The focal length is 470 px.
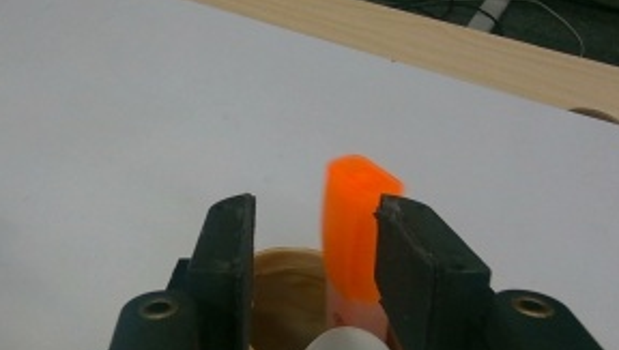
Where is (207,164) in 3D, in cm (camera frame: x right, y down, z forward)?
(-6.5, -0.7, 29.5)

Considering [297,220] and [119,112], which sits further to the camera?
[119,112]

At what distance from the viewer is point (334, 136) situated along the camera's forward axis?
31.1cm

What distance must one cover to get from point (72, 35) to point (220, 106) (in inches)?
6.38

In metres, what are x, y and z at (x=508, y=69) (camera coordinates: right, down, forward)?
(0.156, -0.082, 0.387)

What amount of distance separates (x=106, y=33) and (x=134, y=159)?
15.1 cm

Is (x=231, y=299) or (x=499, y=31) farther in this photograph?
(x=499, y=31)

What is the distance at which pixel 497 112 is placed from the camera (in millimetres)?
324

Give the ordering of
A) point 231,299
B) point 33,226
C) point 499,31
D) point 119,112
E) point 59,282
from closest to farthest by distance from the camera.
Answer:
point 231,299 < point 59,282 < point 33,226 < point 119,112 < point 499,31

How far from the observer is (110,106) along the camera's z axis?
0.329 meters

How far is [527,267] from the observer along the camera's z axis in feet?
0.824

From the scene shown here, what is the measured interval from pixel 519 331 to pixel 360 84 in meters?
0.293

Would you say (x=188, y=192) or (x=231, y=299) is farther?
(x=188, y=192)

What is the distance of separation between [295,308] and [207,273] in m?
0.123

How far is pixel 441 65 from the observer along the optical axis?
1.276ft

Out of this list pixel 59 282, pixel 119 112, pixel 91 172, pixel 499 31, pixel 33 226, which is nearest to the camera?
pixel 59 282

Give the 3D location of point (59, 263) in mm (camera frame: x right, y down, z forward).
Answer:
(-140, 49, 249)

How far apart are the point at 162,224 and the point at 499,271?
18.7 cm

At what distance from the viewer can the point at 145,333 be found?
6.1 cm

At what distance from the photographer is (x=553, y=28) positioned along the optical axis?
1.447 m

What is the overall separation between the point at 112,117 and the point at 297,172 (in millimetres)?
140

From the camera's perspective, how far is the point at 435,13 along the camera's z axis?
1478 mm

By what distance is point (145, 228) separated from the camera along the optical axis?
264 millimetres
